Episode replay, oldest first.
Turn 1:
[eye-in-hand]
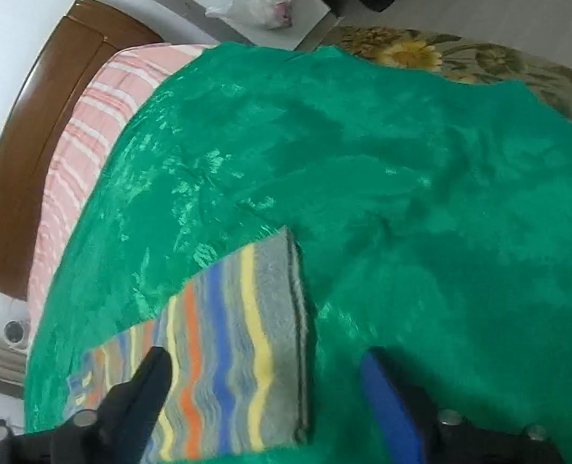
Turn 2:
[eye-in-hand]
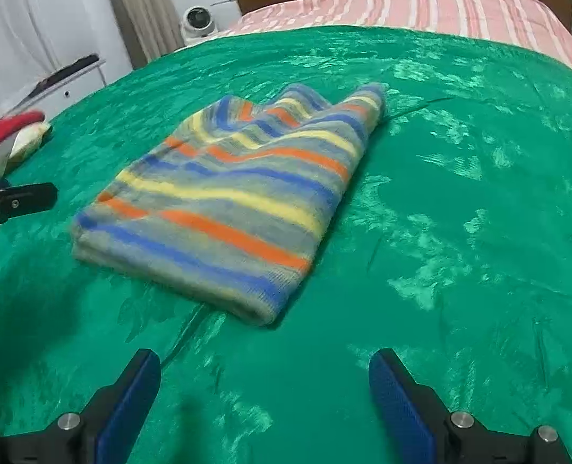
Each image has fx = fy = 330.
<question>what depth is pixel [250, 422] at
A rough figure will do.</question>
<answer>12 centimetres.</answer>
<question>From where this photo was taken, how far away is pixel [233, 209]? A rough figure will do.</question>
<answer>19 centimetres.</answer>
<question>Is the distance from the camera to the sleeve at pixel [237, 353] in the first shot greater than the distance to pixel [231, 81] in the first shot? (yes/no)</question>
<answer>No.</answer>
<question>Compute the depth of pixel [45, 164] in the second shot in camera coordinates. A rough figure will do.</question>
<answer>43 centimetres.</answer>
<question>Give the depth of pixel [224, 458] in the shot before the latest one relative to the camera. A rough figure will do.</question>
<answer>13 centimetres.</answer>
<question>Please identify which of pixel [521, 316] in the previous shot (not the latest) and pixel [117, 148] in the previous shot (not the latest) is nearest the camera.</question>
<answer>Pixel [521, 316] in the previous shot (not the latest).</answer>
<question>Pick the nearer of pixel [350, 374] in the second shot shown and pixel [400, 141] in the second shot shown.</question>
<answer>Pixel [350, 374] in the second shot shown.</answer>
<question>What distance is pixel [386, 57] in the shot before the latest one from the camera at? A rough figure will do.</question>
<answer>96 centimetres.</answer>
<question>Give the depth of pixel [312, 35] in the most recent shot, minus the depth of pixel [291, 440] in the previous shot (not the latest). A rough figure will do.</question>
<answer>67 centimetres.</answer>
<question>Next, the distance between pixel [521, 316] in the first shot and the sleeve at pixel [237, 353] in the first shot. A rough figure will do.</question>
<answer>12 centimetres.</answer>
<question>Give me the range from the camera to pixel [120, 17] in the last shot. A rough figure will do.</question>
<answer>172 centimetres.</answer>
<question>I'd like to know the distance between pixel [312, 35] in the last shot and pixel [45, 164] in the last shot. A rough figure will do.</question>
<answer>72 centimetres.</answer>
